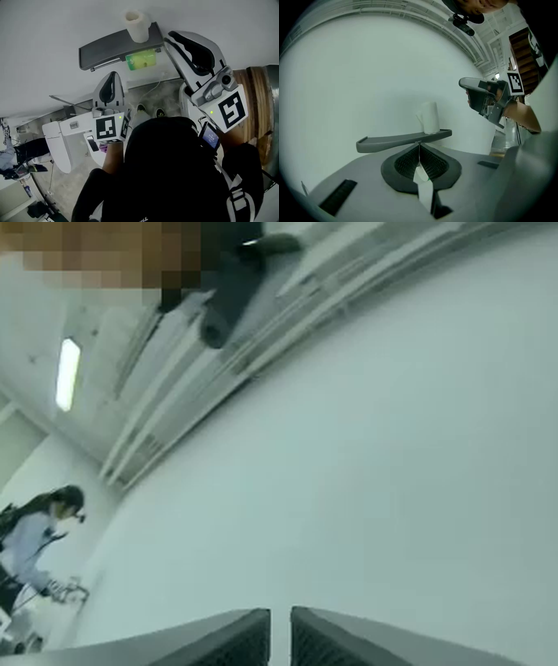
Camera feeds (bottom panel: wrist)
Of the spot at pixel (377, 504) and the spot at pixel (122, 317), which one is farther from the camera?
the spot at pixel (122, 317)

distance from camera to the spot at pixel (281, 627)?
~10.4 inches

What's the camera-distance offset of the spot at pixel (164, 331) beyond the spot at pixel (455, 457)?
~57.0 inches

The spot at pixel (310, 388) or the spot at pixel (140, 543): which one is farther away from the camera?
the spot at pixel (140, 543)

